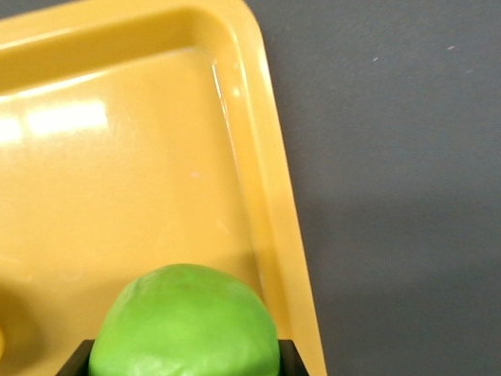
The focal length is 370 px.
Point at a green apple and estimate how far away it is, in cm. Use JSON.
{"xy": [184, 367], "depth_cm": 10.7}
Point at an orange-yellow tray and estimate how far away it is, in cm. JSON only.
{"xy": [89, 144], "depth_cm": 21.1}
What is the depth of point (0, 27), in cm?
18.2
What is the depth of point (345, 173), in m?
0.217
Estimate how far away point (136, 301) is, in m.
0.124
